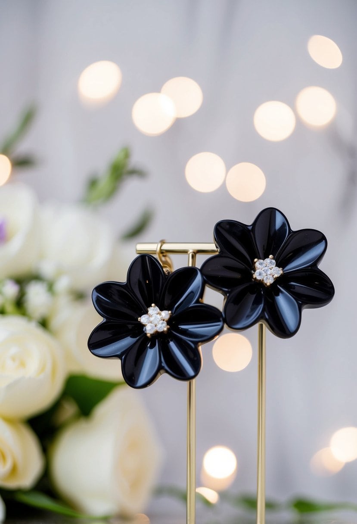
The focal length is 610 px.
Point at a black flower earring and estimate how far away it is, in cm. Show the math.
Position in the image: (153, 322)
Edges: (90, 335), (216, 309)
Size in the image = sqrt((216 - 90)^2 + (335 - 309)^2) = 129 px
True size ≈ 3.8 cm
Distance from the camera = focal length * true size / size in the image = 610 * 3.8 / 129 = 18.0 cm
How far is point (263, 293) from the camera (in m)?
0.178
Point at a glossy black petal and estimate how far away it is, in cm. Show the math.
Position in the image: (146, 280)
Edges: (144, 254), (146, 310)
Size in the image = sqrt((146 - 144)^2 + (310 - 254)^2) = 56 px
True size ≈ 1.7 cm
Distance from the camera = focal length * true size / size in the image = 610 * 1.7 / 56 = 18.5 cm
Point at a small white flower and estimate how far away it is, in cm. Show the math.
Position in the image: (38, 300)
Edges: (37, 280), (38, 320)
Size in the image = sqrt((38 - 37)^2 + (320 - 280)^2) = 40 px
True size ≈ 1.5 cm
Distance from the camera = focal length * true size / size in the image = 610 * 1.5 / 40 = 22.9 cm
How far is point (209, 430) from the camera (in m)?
0.263
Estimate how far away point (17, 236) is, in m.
0.234
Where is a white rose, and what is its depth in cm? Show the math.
Position in the image: (108, 458)
Edges: (86, 512), (135, 392)
Size in the image = sqrt((135 - 86)^2 + (512 - 392)^2) = 130 px
True size ≈ 4.9 cm
Distance from the camera = focal length * true size / size in the image = 610 * 4.9 / 130 = 23.0 cm
